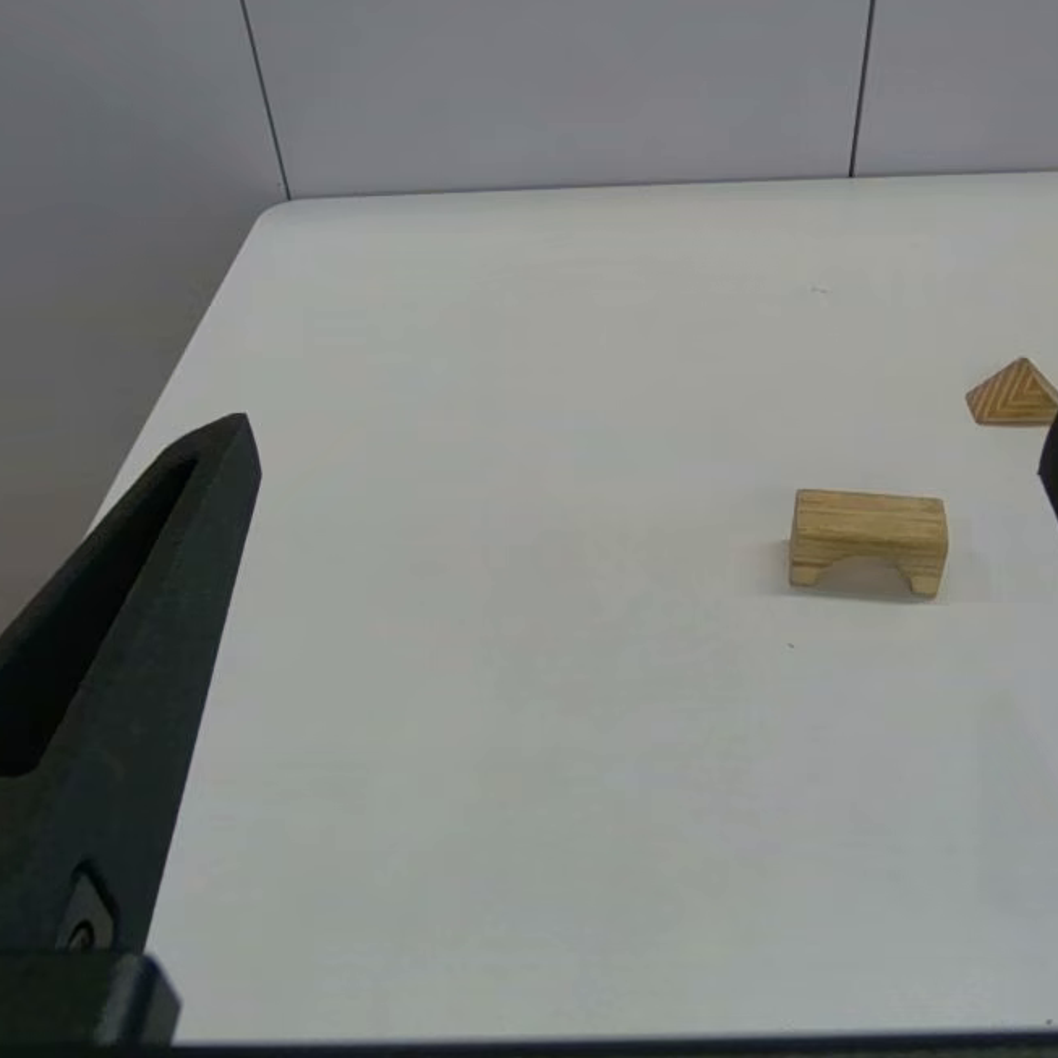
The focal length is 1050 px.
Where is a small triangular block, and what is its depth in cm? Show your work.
Location: (1013, 392)
Edges: (982, 425), (1048, 380)
Apparent size = √((1048 - 982)² + (425 - 380)²) = 80 px
Real size ≈ 3.7 cm
Distance from the camera = focal length × real size / apparent size = 1050 × 3.7 / 80 = 48.6 cm
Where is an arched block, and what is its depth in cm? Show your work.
Location: (869, 538)
Edges: (790, 535), (947, 549)
Apparent size = √((947 - 790)² + (549 - 535)²) = 158 px
Real size ≈ 6.1 cm
Distance from the camera = focal length × real size / apparent size = 1050 × 6.1 / 158 = 40.5 cm
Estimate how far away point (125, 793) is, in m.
0.081
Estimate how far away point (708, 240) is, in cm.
66.1
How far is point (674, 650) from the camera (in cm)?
41.3
